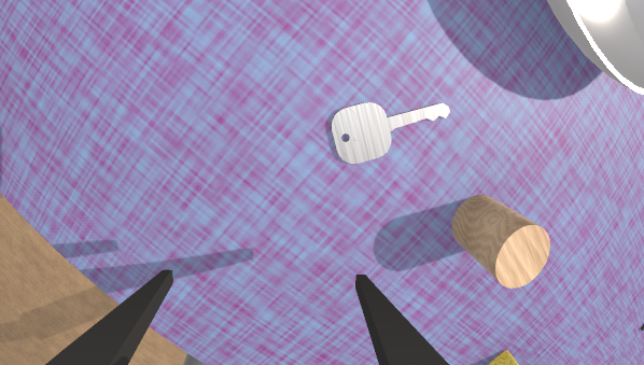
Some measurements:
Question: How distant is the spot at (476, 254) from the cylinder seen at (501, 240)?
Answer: Approx. 0.9 inches.

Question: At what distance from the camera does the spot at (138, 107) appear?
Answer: Approx. 6.4 inches.

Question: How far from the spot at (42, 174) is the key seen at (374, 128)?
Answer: Approx. 7.3 inches.

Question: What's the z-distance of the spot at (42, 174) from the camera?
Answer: Approx. 6.6 inches.

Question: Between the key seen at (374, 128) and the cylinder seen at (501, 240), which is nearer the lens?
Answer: The cylinder.

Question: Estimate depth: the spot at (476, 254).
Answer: Approx. 6.6 inches.

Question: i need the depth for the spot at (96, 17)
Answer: Approx. 5.9 inches.

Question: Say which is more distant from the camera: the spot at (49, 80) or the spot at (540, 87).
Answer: The spot at (540, 87).

